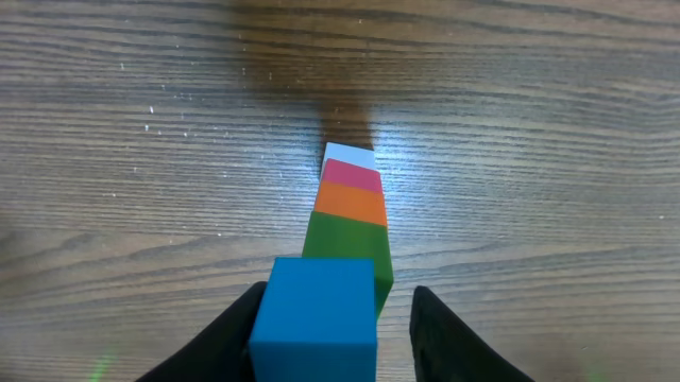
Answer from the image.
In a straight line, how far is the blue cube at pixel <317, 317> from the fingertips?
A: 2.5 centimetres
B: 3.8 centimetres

A

